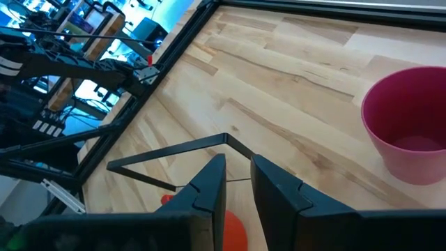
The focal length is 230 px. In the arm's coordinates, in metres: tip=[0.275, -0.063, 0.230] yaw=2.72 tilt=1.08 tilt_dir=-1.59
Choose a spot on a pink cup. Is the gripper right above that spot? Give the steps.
Pink cup: at (408, 118)
Where the gripper would land: (349, 229)
Error right in the image: about 0.095 m
Error up in the image: about 0.098 m
Image right, in the arm's axes = (cos(yaw), sin(yaw)) = (cos(2.72), sin(2.72)) = (-0.912, 0.409)
Image up, in the arm's axes = (-sin(yaw), cos(yaw)) = (-0.409, -0.912)
Move = error right * image right + error up * image up = 0.095 * (-0.912, 0.409) + 0.098 * (-0.409, -0.912) = (-0.127, -0.051) m
Goal = tip + move = (0.275, -0.063) + (-0.127, -0.051) = (0.148, -0.114) m
Distance to move = sqrt((-0.127)^2 + (-0.051)^2) = 0.137 m
Lined up (within 0.02 m)? 0.137 >= 0.02, so no
